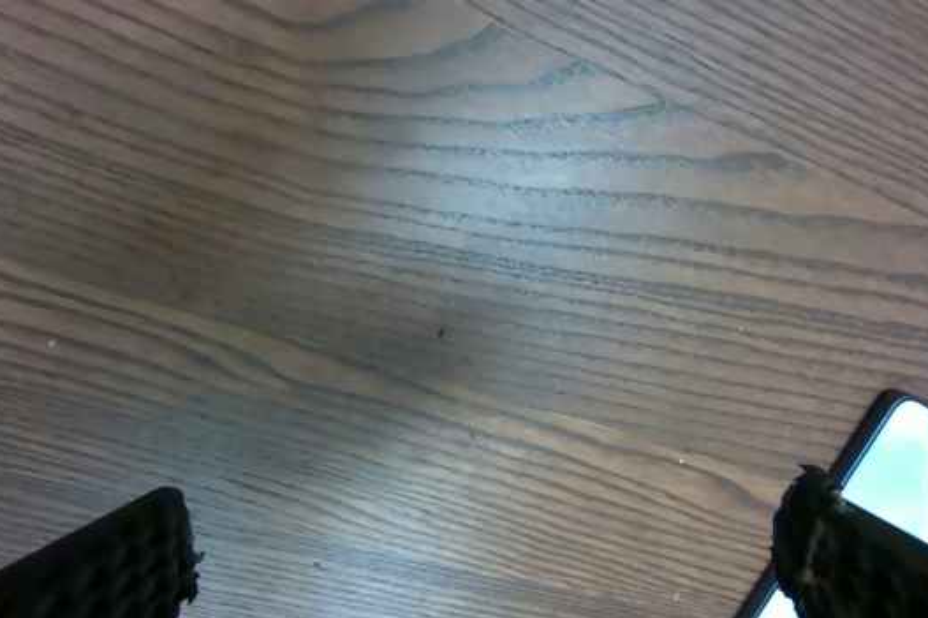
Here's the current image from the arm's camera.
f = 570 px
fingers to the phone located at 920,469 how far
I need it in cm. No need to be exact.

25 cm

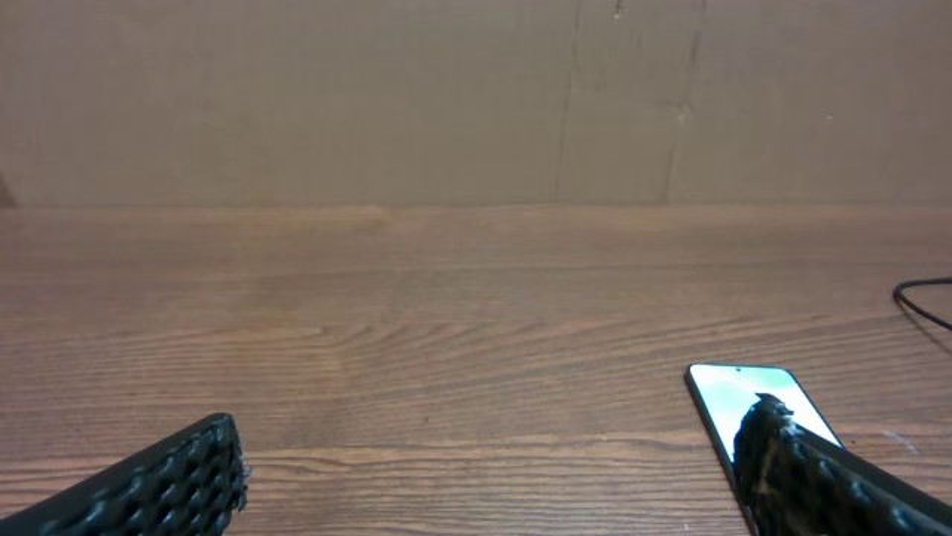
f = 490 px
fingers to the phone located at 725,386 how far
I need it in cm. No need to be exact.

30 cm

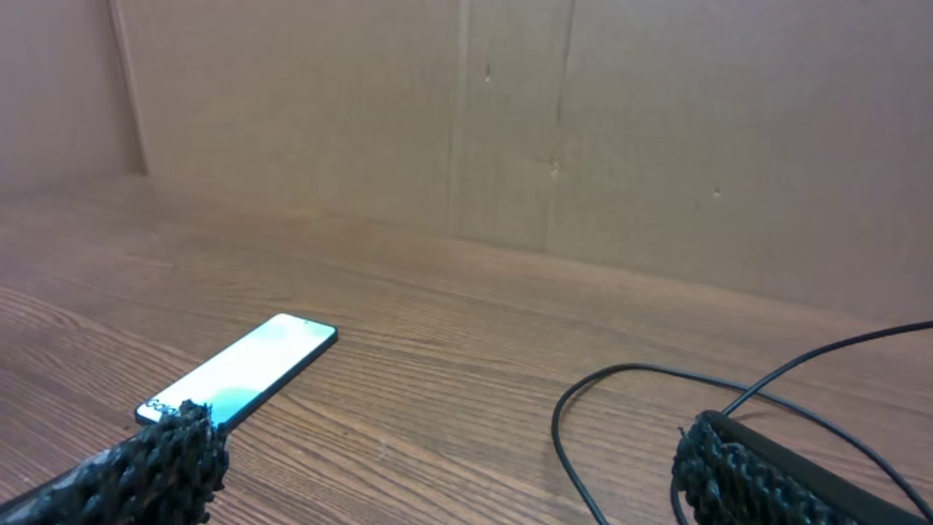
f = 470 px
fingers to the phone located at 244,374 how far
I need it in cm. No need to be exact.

35 cm

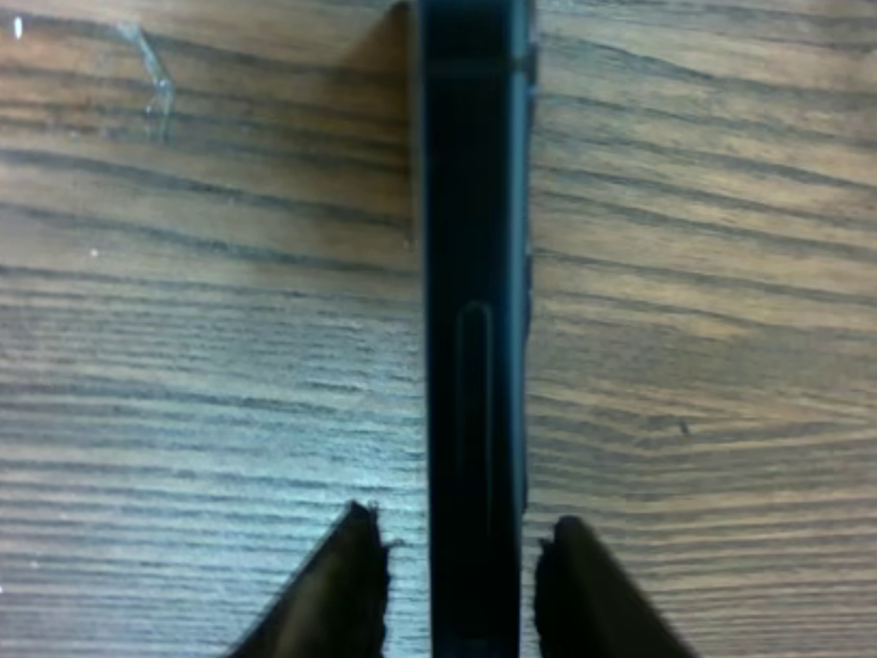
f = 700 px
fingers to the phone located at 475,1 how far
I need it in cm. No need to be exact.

7 cm

